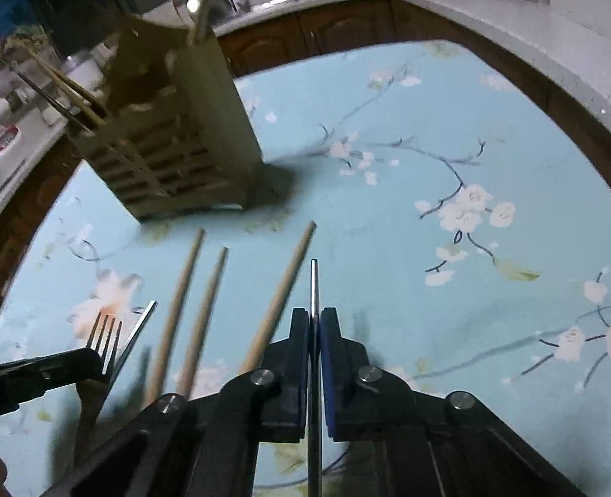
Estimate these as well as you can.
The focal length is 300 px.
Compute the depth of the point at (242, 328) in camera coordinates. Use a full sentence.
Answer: The camera is separated from the point at (242, 328) by 178 millimeters.
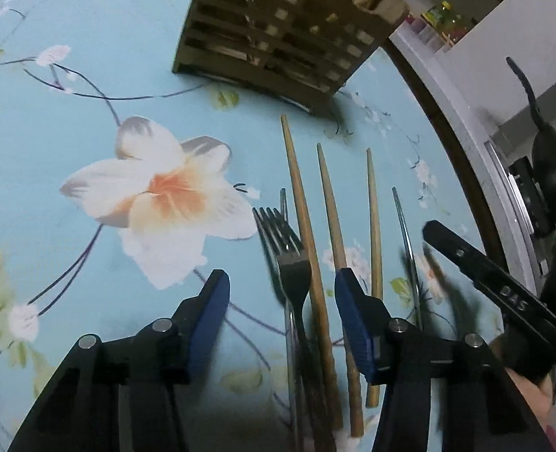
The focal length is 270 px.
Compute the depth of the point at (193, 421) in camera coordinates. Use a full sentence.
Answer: The camera is separated from the point at (193, 421) by 102 millimeters.
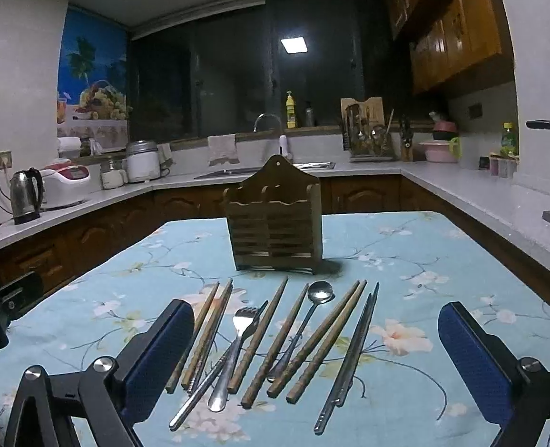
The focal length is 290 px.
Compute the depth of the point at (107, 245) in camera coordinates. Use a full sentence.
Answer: The camera is separated from the point at (107, 245) by 1307 millimeters.
